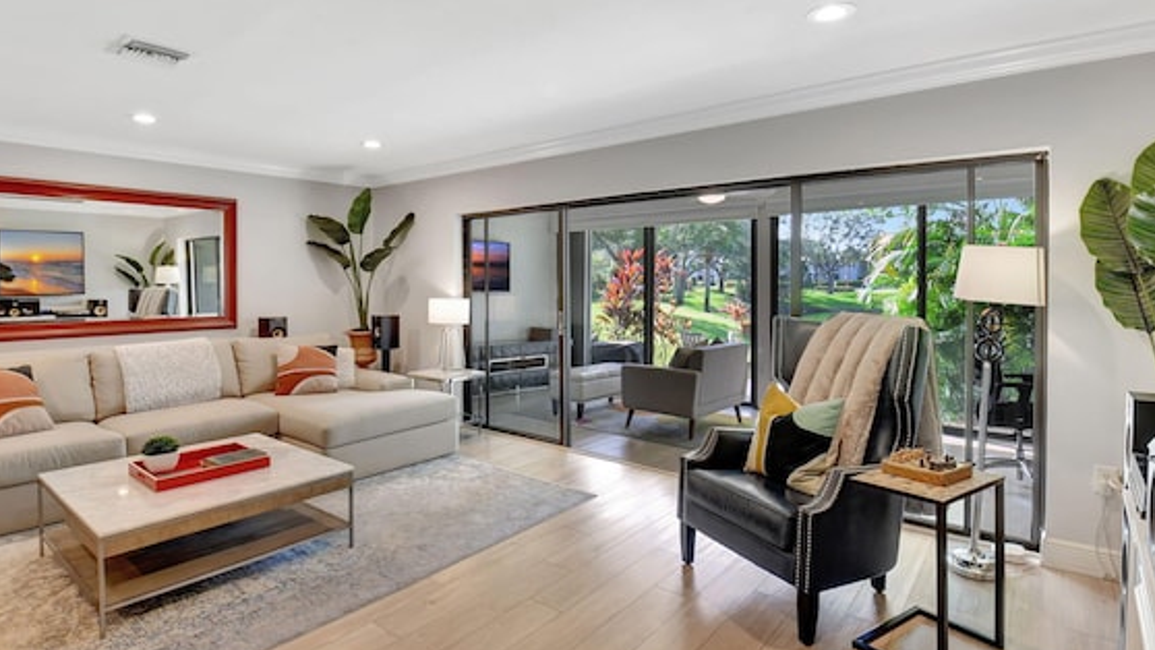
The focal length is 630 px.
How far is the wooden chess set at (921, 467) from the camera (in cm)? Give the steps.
Edge pixels: (887, 457), (969, 478)
Real span ≈ 30.4 cm
Apparent span = √((969 − 887)² + (478 − 457)²) = 85 px
Depth = focal length × real span / apparent span = 630 × 30.4 / 85 = 225.3 cm
